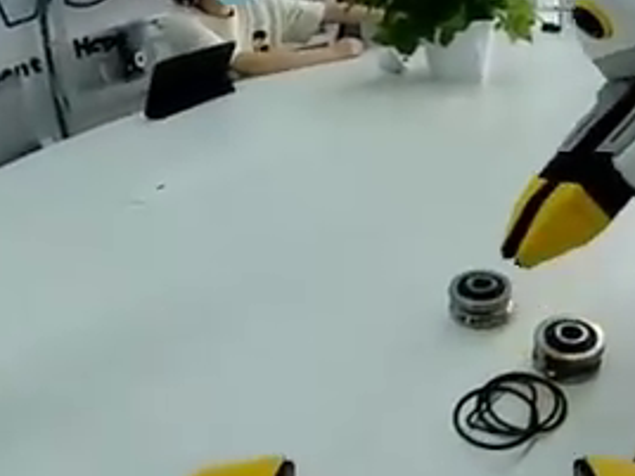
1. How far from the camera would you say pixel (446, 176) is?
It's about 52.3 cm away.
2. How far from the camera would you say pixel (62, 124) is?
It's about 238.0 cm away.
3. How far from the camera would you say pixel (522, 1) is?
It's about 84.9 cm away.
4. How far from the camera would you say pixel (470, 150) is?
It's about 58.8 cm away.
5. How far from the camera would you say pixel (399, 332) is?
It's about 31.5 cm away.
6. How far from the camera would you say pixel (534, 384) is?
It's about 24.9 cm away.
